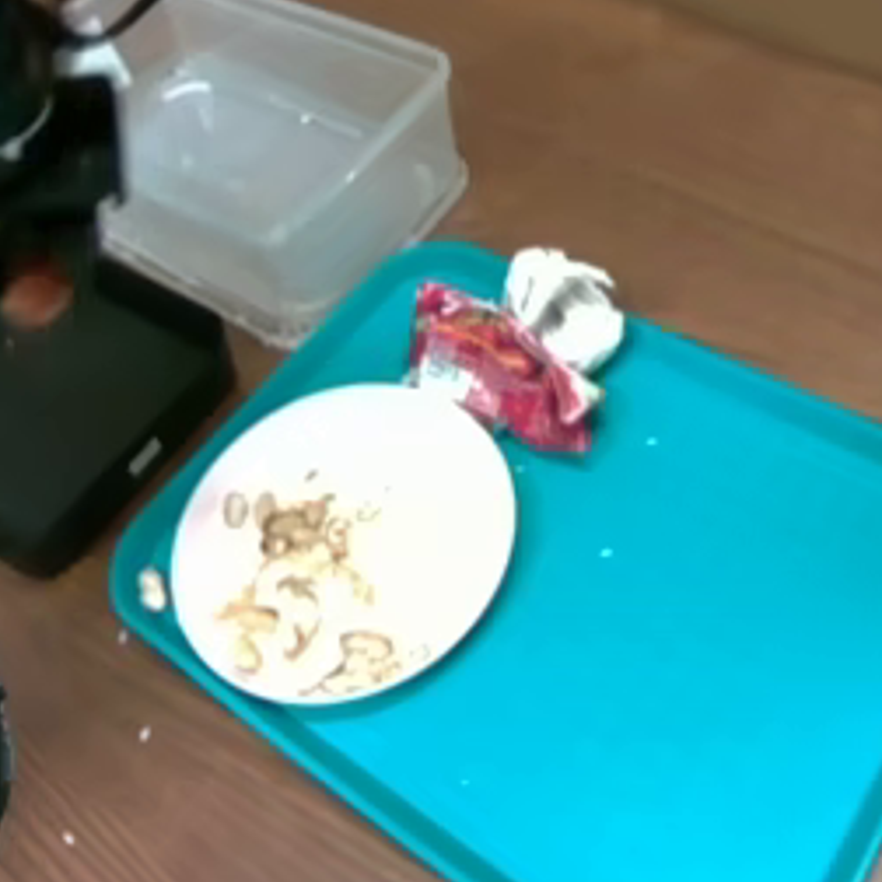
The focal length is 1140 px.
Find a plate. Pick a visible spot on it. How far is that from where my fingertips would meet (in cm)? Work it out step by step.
Where the fingertips would meet: at (537, 702), depth ≈ 9.5 cm
Plate: at (351, 512), depth ≈ 62.3 cm
Ahead = object depth - fingertip depth = 62.3 - 9.5 = 52.8 cm
Right of the fingertips ≈ -10.3 cm
Down from the fingertips ≈ 9.0 cm
Distance = sqrt(ahead^2 + right^2 + down^2) = sqrt(52.8^2 + (-10.3)^2 + 9.0^2) = 54.5 cm
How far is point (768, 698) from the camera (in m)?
0.54
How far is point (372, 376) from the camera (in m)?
0.69
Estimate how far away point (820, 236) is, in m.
0.73
